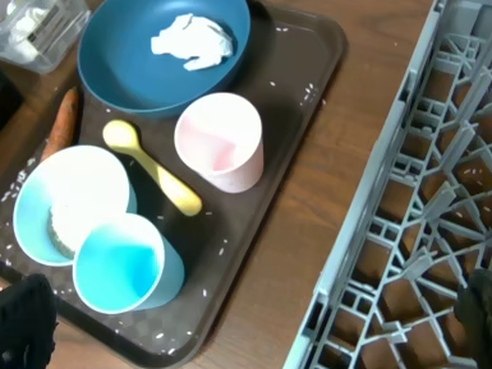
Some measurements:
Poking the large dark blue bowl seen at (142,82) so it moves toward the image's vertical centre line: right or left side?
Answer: left
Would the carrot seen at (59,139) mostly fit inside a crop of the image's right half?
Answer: no
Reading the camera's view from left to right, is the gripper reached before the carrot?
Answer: no
